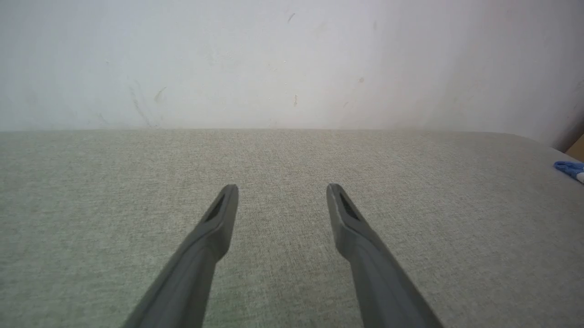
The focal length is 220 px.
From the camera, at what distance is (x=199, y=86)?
0.377 metres

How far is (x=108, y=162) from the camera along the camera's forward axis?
0.621 ft

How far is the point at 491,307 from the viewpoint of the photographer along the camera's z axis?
117mm

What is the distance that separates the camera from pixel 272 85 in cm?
40.6

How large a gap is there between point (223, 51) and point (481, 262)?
392 millimetres

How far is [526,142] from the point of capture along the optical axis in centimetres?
32.3

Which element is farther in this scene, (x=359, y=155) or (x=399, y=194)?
(x=359, y=155)

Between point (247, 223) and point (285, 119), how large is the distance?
32.8 centimetres

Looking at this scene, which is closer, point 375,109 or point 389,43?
point 389,43

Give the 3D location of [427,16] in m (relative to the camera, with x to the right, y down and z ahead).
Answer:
(0.251, -0.258, 0.402)

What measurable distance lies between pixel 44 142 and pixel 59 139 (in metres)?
0.013

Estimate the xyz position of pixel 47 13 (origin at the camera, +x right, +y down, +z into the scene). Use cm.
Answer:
(-31.7, -18.8, 27.2)

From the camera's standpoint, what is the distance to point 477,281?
5.08 inches

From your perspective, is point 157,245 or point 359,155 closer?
point 157,245

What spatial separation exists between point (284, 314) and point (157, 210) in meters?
0.104

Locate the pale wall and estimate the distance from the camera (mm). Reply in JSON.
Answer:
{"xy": [273, 59], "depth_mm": 380}

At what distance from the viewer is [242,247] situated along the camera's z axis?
5.22 inches

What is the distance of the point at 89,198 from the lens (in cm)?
15.2
